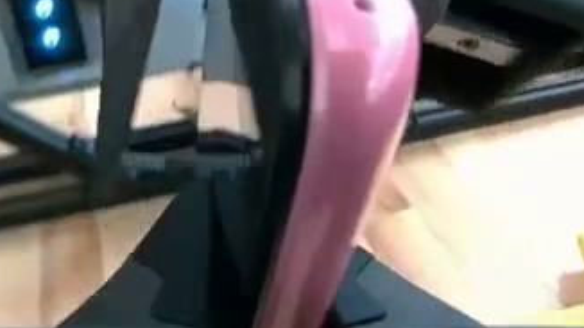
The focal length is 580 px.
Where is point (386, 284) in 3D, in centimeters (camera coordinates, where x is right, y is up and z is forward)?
(1.1, -1.4, 7.3)

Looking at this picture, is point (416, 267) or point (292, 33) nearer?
point (292, 33)

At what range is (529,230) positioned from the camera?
440 mm

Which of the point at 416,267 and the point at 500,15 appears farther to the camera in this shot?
the point at 416,267

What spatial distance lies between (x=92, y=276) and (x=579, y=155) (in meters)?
0.387

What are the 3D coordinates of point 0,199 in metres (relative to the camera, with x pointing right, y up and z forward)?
(-0.227, -0.029, 0.432)

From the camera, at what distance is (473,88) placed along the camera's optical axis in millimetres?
203

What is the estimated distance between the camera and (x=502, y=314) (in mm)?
386

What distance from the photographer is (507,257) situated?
16.54 inches

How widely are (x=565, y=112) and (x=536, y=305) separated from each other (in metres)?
0.226

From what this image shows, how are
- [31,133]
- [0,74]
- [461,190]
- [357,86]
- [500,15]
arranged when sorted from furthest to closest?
[0,74] → [461,190] → [31,133] → [500,15] → [357,86]

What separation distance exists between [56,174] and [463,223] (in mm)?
309

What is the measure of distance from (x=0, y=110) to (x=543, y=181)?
1.329 feet

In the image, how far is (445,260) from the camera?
41.7 cm

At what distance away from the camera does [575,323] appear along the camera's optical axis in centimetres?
35.7

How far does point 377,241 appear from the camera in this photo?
1.411ft

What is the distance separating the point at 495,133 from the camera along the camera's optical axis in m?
0.526

